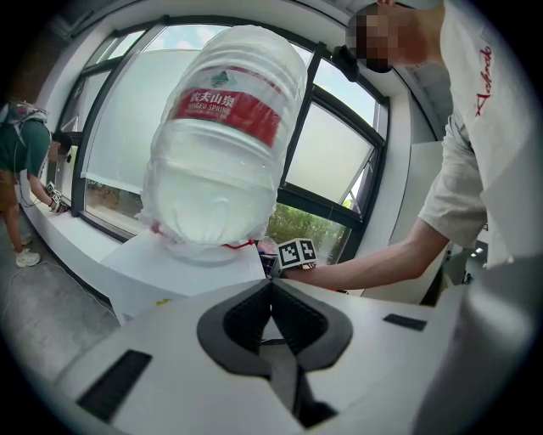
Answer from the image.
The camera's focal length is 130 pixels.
in the picture how much farther away the surface at (x=247, y=252) is than the surface at (x=232, y=184)
[A] 153 mm [B] 691 mm [C] 418 mm [D] 253 mm
Answer:
[A]
I want to know how far the surface at (x=253, y=166) is from the camera.
[A] 177 mm [B] 85 mm
Answer:
[A]
how far away is the surface at (x=242, y=108) from the camera in this shot
[A] 280 mm [B] 577 mm [C] 66 mm [D] 136 mm
Answer:
[D]
Checking: how far is the surface at (x=372, y=119) from my camera right now?
[A] 493 mm [B] 940 mm
Answer:
[B]
